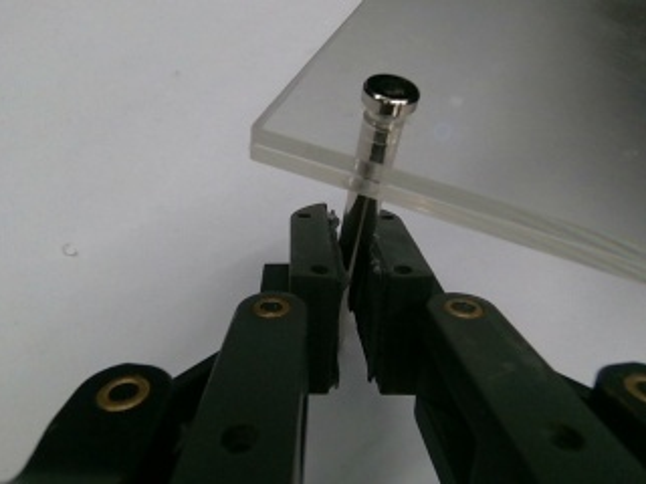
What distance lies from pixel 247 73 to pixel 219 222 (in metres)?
0.071

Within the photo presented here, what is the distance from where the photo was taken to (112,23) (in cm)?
18.4

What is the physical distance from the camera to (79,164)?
0.142 m

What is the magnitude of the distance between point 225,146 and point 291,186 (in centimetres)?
2.9

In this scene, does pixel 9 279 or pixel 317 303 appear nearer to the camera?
pixel 317 303

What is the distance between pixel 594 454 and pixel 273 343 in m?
0.041

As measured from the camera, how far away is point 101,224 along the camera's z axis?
129 mm

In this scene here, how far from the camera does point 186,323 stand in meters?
0.114

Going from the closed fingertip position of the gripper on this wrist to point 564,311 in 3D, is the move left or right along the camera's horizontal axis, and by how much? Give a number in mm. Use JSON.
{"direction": "right", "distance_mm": 59}

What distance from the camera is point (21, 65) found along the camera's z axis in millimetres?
166

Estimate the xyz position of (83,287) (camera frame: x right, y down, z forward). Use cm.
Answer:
(-6.6, 1.2, 11.8)

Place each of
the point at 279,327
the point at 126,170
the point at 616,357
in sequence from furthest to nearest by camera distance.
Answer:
the point at 126,170 > the point at 616,357 > the point at 279,327

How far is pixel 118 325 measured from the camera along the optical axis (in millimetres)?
113

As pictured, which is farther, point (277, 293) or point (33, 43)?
point (33, 43)

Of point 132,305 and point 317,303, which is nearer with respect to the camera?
point 317,303

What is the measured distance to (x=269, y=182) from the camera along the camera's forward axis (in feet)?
0.465

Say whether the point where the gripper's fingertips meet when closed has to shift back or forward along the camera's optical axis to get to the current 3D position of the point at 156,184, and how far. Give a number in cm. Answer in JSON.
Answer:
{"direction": "forward", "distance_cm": 2.7}

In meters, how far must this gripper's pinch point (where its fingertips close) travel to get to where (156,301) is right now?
0.054

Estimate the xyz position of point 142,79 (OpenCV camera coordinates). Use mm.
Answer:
(-69, -62, 165)

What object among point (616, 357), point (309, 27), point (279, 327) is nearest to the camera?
point (279, 327)

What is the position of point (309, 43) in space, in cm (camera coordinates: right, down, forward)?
(-0.6, -8.3, 18.3)

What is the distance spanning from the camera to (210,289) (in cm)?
12.0

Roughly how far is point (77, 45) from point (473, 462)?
0.199 meters

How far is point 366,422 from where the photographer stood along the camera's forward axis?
10.3 centimetres

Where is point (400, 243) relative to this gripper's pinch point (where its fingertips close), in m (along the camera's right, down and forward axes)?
(0.009, -0.002, -0.022)

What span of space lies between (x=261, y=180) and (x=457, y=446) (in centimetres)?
9.9

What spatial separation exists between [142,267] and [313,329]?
66 millimetres
